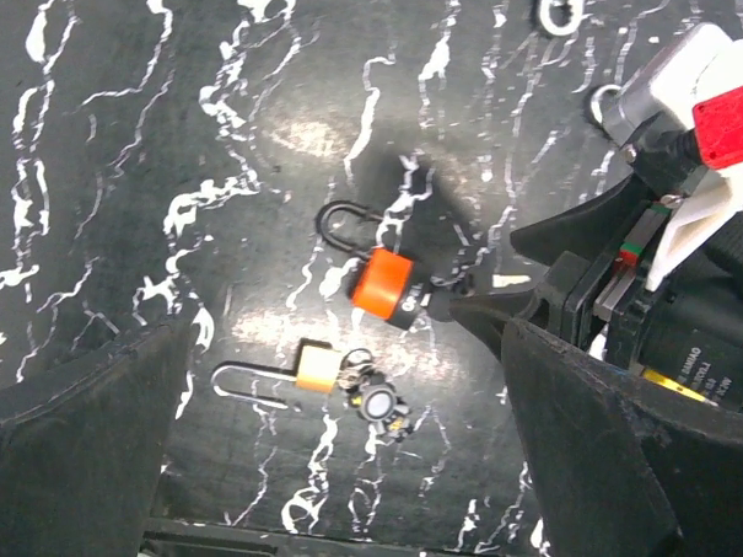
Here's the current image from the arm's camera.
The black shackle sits 0.210 m from the gripper's fingertips.
